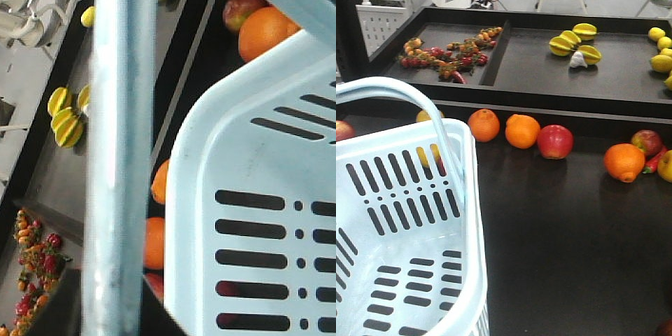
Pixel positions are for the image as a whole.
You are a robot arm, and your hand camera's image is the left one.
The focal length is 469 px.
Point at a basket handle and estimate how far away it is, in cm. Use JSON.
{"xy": [117, 145], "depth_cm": 7.8}
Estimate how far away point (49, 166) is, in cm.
147.2
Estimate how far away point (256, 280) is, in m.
0.254
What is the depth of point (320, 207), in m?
0.274
